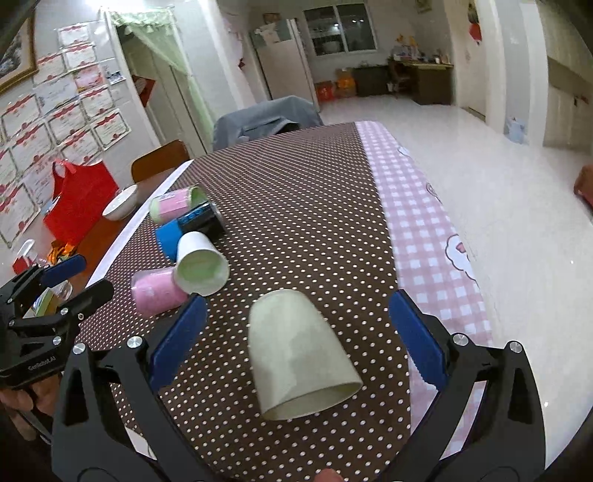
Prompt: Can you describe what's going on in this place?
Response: A table with a patterned covering has several cups lying or standing on it, with black and blue gripper jaws reaching in from the front. Behind it is a home interior with a shiny pale floor, certificates on the left wall and a doorway with a green curtain. A refrigerator and a window can be seen at the back.

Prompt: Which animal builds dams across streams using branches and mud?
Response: Beavers build dams out of branches and mud.

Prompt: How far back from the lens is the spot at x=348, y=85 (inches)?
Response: The distance from the camera to the spot at x=348, y=85 comes out to 149 inches.

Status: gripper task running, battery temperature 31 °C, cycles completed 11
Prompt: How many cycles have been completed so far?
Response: 11 cycles

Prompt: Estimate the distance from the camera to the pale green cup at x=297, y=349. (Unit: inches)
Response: From where the picture was taken, the pale green cup at x=297, y=349 is about 6 inches away.

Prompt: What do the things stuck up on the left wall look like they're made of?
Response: Paper

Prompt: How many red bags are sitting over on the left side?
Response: There is one red bag.

